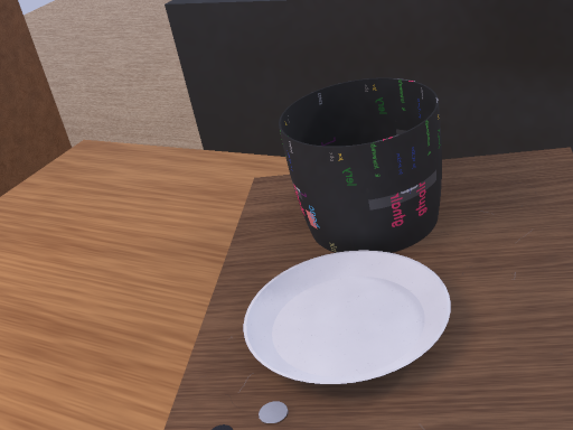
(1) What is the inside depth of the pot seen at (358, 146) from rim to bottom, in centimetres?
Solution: About 11.0 cm
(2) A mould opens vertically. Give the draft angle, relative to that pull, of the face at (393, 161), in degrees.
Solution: About 1°
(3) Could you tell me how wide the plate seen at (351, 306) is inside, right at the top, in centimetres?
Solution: About 15.9 cm
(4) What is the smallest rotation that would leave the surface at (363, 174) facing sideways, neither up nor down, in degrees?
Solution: About 1°
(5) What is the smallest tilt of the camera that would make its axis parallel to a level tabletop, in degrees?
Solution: About 30°
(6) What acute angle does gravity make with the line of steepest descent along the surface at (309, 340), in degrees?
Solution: About 90°
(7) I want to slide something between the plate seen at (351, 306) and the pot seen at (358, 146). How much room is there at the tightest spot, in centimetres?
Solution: About 1.1 cm
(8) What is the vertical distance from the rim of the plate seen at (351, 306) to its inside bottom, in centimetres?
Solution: About 1.3 cm
